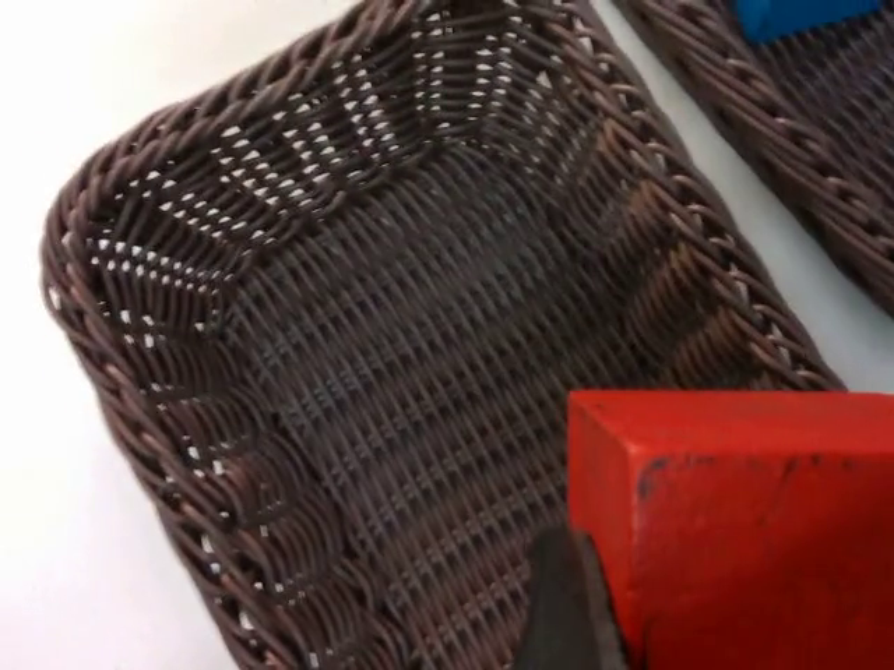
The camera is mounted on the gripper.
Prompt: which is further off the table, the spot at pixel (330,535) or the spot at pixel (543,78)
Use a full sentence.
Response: Of the spot at pixel (330,535) and the spot at pixel (543,78), the spot at pixel (543,78) is higher.

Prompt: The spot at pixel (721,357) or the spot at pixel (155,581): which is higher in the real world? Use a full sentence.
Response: Of the spot at pixel (721,357) and the spot at pixel (155,581), the spot at pixel (721,357) is higher.

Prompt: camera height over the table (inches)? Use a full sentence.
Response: The lens's height over the table is 12.3 inches.

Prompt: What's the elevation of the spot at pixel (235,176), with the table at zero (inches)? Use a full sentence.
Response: Relative to the table, the height of the spot at pixel (235,176) is 1.6 inches.

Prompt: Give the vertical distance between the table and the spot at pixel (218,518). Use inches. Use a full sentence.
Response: Measured up from the table, the spot at pixel (218,518) is at 2.3 inches.

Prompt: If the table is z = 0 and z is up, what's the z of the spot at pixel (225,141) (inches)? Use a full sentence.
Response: The spot at pixel (225,141) is 2.2 inches above the table.

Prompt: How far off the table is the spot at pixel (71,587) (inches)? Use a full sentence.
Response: Measured up from the table, the spot at pixel (71,587) is at 0.0 inches.

